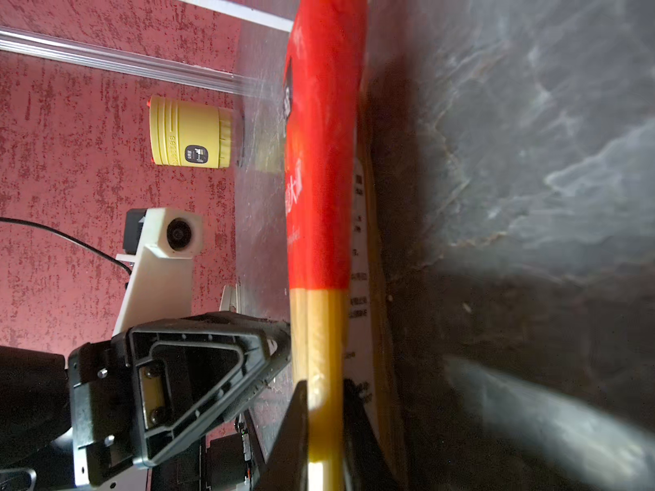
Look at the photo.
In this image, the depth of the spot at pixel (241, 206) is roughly 22.6 inches.
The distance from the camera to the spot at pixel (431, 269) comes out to 3.9 inches.
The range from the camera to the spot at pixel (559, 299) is 2.5 inches.
